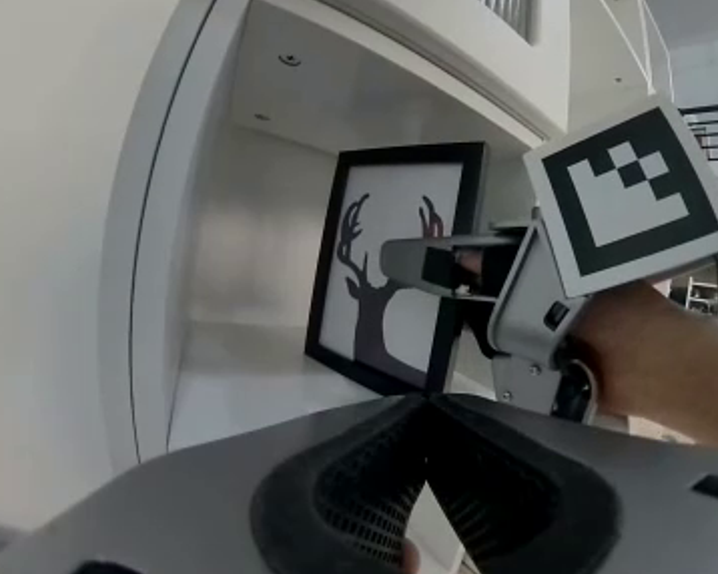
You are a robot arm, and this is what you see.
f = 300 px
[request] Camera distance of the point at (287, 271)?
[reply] approximately 39.3 centimeters
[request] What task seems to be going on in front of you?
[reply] A hand-held gripper seems to be placing or removing a framed picture in a white shelf compartment.
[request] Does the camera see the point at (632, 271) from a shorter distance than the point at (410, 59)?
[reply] yep
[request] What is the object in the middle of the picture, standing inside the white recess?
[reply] It is a black-framed picture showing the dark silhouette of an antlered deer.
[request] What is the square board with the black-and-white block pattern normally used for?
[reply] Visual tracking by a camera
